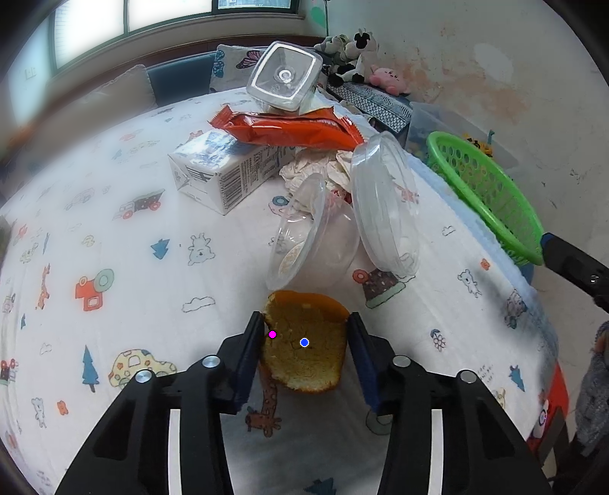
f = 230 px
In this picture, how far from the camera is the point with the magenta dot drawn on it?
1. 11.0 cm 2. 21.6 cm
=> 1.
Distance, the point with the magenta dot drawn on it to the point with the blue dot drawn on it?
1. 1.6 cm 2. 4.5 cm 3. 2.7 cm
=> 1.
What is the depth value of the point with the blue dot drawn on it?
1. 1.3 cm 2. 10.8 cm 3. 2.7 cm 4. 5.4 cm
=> 2.
